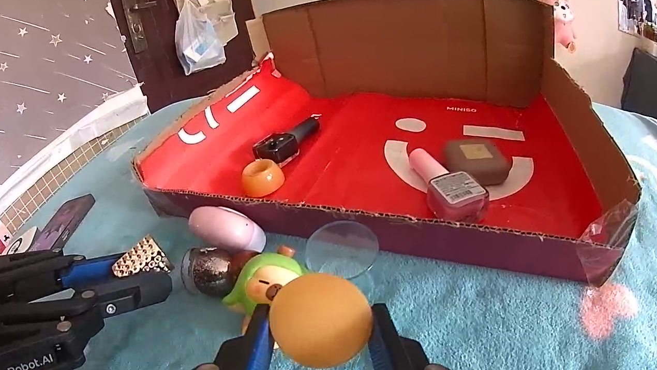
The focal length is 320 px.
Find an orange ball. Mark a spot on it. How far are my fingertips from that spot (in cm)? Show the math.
Where the fingertips would meet: pixel (322, 320), depth ≈ 12.9 cm
Orange ball: pixel (319, 315), depth ≈ 10.8 cm
Forward = object depth − fingertip depth = 10.8 − 12.9 = -2.1 cm
Right of the fingertips ≈ -0.1 cm
Down from the fingertips ≈ -0.8 cm
Straight-line distance = √(forward² + right² + down²) = √((-2.1)² + (-0.1)² + (-0.8)²) = 2.2 cm
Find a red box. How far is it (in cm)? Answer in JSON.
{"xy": [397, 72], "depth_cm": 34.4}
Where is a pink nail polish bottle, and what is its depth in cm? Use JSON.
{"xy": [454, 194], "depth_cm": 18.7}
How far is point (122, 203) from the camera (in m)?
0.322
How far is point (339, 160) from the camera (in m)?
0.275
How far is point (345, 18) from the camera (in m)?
0.318
